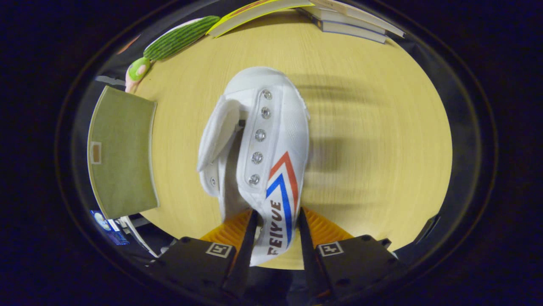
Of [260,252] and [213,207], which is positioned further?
[213,207]

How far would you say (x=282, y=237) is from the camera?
103 mm

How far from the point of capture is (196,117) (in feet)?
0.539

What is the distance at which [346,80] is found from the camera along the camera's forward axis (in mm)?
129

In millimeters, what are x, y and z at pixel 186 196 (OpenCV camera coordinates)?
(-136, 74, 168)

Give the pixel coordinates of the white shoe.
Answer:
(258, 148)

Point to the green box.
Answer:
[123,153]

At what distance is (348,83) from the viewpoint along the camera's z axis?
0.423ft

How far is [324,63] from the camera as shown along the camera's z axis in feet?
0.441

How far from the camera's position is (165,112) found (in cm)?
18.2

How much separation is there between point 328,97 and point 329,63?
2.74 inches

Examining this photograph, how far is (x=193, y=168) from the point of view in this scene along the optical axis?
0.537 feet

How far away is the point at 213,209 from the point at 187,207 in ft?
0.194

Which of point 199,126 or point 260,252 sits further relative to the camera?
point 199,126

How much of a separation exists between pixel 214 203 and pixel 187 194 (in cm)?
5.3

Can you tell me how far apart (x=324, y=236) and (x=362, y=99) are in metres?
0.168

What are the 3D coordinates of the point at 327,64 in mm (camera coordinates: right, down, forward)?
(69, -138, 134)

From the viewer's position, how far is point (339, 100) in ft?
0.432
